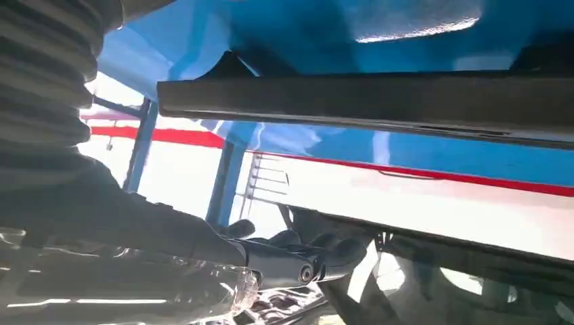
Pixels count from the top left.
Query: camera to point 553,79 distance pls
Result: The camera is 88mm from point 553,79.
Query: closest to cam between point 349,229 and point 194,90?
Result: Point 194,90 is closest.
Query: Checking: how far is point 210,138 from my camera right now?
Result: The depth is 909mm.
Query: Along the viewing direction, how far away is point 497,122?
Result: About 97mm.
